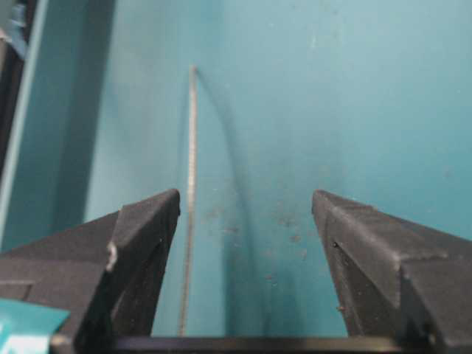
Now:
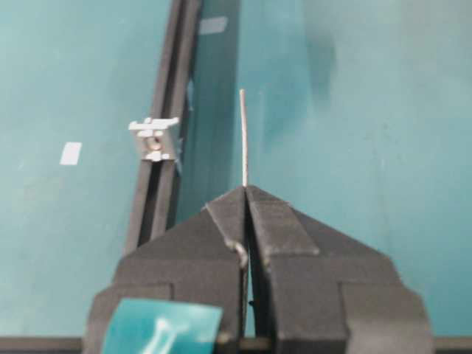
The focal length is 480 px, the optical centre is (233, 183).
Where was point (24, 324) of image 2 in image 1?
out of view
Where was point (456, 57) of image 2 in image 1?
out of view
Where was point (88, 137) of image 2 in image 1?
out of view
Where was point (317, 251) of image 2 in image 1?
on the gripper
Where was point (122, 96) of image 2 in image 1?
out of view
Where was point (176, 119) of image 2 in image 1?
out of view
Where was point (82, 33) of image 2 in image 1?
out of view
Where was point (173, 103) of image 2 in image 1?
out of view
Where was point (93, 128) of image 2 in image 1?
out of view
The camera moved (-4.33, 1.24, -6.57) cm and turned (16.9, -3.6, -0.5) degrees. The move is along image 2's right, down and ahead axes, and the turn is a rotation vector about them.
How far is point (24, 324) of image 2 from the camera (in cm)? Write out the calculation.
Match in image 1: out of view, so can't triangulate
Depth by eye ≈ 25.0 cm
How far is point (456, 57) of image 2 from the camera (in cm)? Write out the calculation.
Match in image 1: out of view, so can't triangulate
Depth by eye ≈ 34.1 cm
